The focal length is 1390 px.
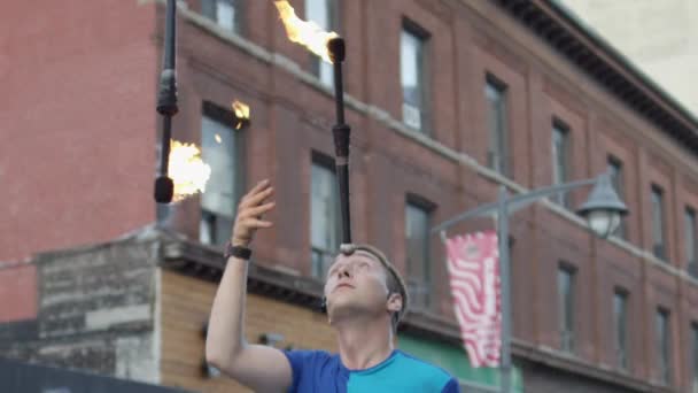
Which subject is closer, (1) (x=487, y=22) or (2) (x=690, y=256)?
(1) (x=487, y=22)

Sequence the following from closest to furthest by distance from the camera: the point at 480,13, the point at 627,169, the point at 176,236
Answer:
the point at 176,236
the point at 480,13
the point at 627,169

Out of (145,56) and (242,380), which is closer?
(242,380)

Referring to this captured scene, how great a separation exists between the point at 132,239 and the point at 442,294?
9475 millimetres

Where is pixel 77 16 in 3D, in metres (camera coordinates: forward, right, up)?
(21.86, -4.26, 2.82)

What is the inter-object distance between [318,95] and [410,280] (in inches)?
183

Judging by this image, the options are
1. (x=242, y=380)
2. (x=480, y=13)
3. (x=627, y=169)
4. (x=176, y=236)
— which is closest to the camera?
(x=242, y=380)

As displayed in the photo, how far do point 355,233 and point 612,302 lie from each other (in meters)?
13.7

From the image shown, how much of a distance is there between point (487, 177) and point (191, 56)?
36.9ft

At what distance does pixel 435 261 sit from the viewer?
28.4m

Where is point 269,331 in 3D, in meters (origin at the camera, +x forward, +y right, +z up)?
(22.70, -1.30, -2.20)

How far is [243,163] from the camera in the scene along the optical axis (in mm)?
22969

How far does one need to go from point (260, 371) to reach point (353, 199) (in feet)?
67.3

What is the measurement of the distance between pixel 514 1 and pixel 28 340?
1583 cm

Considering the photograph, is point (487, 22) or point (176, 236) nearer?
point (176, 236)

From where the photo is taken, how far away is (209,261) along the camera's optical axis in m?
21.0

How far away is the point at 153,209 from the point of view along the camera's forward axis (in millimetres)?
20438

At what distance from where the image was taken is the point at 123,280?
20750 millimetres

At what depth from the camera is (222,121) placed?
2228cm

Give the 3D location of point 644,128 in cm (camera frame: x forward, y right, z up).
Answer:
(4119, 874, 202)

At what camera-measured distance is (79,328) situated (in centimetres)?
2117

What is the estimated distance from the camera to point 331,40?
5.17m

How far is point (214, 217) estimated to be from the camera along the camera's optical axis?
2194 centimetres
